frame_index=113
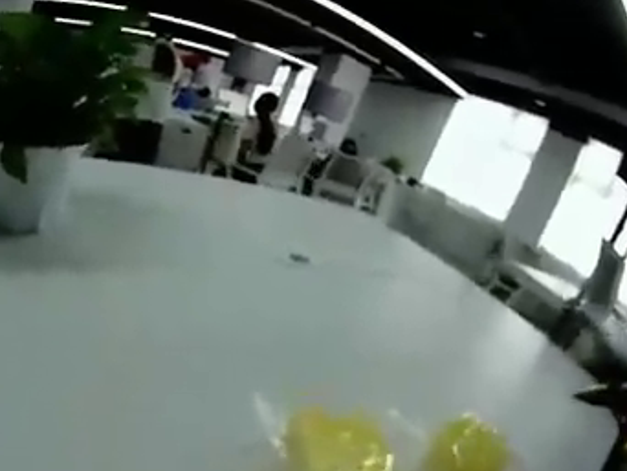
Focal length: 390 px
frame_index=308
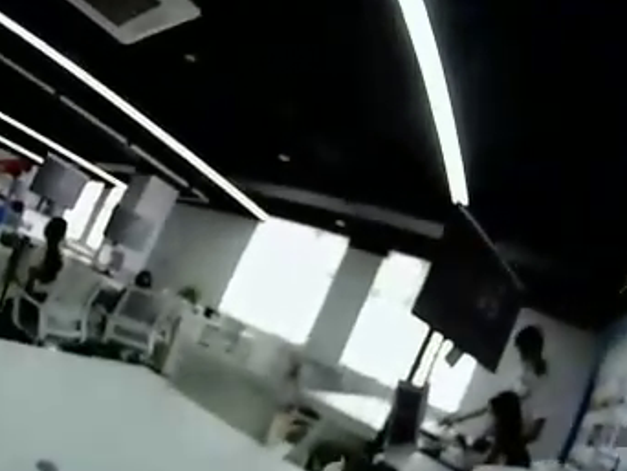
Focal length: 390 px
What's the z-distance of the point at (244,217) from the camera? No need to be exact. Around 246in.
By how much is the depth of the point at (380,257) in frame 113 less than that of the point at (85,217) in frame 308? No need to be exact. 205in.
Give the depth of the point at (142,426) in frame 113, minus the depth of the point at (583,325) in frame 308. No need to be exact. -139in.
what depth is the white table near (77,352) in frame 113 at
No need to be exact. Around 11in.
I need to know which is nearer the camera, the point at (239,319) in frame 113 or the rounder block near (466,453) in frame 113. The rounder block near (466,453) in frame 113.
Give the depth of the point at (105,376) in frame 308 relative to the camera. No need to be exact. Around 38in.
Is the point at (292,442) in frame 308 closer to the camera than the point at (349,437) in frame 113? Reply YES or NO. NO.
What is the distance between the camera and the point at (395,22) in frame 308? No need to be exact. Around 83in.
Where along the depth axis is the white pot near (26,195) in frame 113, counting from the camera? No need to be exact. Around 16in.
